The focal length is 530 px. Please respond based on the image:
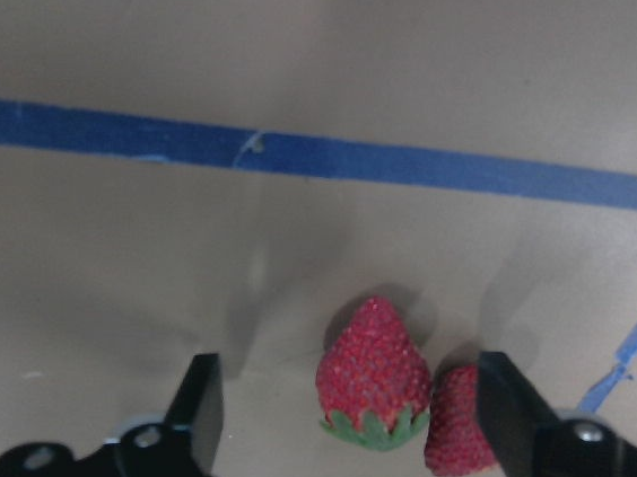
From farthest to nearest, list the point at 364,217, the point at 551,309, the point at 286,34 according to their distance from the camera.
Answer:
the point at 551,309
the point at 364,217
the point at 286,34

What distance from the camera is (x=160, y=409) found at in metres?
0.156

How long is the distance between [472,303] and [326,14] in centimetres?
9.2

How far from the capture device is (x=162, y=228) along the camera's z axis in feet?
0.401

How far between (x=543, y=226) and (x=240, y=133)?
0.277 ft

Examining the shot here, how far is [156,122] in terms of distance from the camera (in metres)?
0.108

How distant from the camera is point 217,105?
10.8cm

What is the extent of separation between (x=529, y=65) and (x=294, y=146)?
54mm

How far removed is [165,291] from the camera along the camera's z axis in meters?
0.132

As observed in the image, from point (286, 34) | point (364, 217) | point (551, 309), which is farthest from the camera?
point (551, 309)

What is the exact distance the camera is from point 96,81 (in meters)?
0.102

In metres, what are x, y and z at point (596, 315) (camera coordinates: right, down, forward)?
(0.088, 0.024, 0.167)

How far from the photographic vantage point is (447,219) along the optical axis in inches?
5.31

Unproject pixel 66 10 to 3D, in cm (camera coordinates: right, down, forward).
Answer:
(-4.5, -4.1, 9.4)

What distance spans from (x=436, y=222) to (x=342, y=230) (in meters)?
0.024

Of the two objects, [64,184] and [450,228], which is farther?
[450,228]

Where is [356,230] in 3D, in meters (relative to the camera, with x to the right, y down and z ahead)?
(0.009, -0.002, 0.132)

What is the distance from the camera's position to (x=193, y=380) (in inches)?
5.11

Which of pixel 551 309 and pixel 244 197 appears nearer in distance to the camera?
pixel 244 197

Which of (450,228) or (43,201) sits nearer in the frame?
(43,201)

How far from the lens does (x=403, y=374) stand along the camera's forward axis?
13.6 cm

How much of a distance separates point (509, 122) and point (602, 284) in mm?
69

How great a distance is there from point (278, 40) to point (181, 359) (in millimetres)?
90
